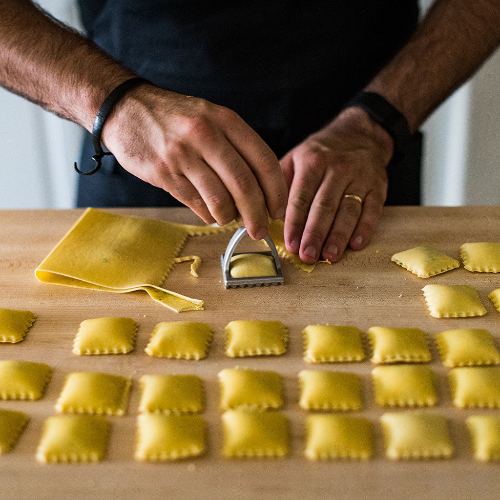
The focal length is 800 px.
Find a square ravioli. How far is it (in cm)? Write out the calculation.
Location: (94, 394)
Edge pixels: (59, 395), (128, 391)
Apparent span = √((128 - 59)² + (395 - 391)²) = 69 px
True span ≈ 4.7 cm
Depth = focal length · true span / apparent span = 800 · 4.7 / 69 = 54.5 cm
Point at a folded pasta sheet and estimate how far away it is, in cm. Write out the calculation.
Location: (122, 256)
Edge pixels: (47, 256), (233, 227)
Apparent span = √((233 - 47)² + (256 - 227)²) = 188 px
True span ≈ 16.0 cm
Depth = focal length · true span / apparent span = 800 · 16.0 / 188 = 68.1 cm
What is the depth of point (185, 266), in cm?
68.9
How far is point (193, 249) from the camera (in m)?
0.71
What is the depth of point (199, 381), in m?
0.56
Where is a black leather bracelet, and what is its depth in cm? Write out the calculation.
Location: (103, 118)
Edge pixels: (81, 174), (129, 78)
Apparent span = √((129 - 81)² + (174 - 78)²) = 107 px
True span ≈ 8.7 cm
Depth = focal length · true span / apparent span = 800 · 8.7 / 107 = 65.0 cm
